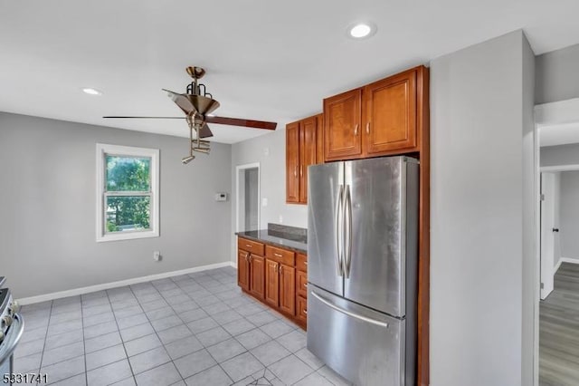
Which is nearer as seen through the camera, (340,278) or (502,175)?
(502,175)

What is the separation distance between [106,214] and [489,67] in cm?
497

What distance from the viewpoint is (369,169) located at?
2.01 meters

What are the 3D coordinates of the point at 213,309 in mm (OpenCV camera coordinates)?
(-995, 1513, 3484)

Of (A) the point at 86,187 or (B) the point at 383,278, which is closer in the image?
(B) the point at 383,278

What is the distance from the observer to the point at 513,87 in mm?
1638

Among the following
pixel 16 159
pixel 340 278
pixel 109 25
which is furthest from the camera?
pixel 16 159

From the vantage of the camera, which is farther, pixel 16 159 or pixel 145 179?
pixel 145 179

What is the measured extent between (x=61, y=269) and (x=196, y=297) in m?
1.95

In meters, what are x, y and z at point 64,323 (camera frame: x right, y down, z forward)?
(-2.59, 1.50, 3.08)

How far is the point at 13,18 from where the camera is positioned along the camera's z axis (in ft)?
5.01

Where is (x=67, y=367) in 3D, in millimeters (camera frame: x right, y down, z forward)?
(-1925, 1510, 2320)

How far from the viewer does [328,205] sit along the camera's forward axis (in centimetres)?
230

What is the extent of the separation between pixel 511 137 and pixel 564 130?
2.47 m

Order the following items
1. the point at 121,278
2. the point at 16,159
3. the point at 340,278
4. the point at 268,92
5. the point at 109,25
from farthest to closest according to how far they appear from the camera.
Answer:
the point at 121,278
the point at 16,159
the point at 268,92
the point at 340,278
the point at 109,25

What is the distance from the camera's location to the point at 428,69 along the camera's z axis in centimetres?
200

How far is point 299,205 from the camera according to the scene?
387 cm

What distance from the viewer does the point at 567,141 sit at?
3.93m

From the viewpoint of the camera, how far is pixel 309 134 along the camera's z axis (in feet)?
11.2

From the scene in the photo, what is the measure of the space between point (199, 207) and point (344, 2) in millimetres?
4377

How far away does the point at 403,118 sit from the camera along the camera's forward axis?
2.04m

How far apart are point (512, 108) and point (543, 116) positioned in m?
0.39

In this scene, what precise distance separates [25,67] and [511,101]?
11.6 feet
